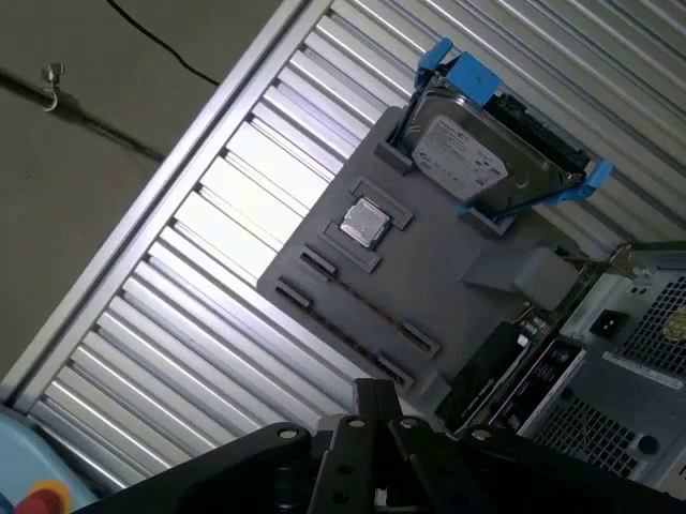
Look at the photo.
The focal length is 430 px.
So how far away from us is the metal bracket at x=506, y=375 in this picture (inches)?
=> 11.9 inches from the camera.
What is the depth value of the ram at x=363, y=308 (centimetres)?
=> It's about 37.3 centimetres away.
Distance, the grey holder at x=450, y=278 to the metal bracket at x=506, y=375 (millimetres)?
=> Around 99 millimetres.
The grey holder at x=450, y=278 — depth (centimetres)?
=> Roughly 37.3 centimetres from the viewpoint.
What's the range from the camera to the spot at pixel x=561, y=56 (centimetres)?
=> Approximately 37.9 centimetres.
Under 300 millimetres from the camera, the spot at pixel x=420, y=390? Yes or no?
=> No
